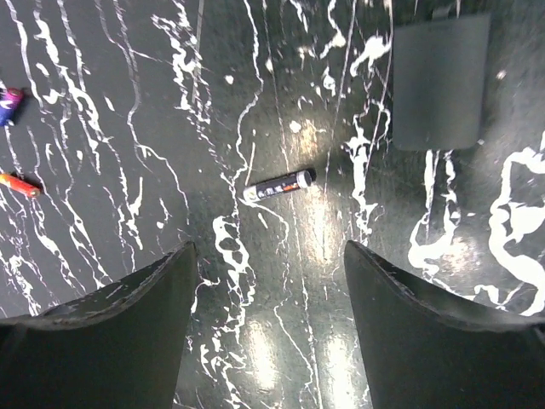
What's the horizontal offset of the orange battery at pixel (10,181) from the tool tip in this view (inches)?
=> left by 10
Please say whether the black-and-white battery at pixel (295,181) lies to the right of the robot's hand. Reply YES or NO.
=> YES.
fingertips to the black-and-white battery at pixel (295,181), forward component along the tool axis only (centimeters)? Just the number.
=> 5
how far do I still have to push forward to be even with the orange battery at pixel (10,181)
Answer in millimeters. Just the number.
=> 137
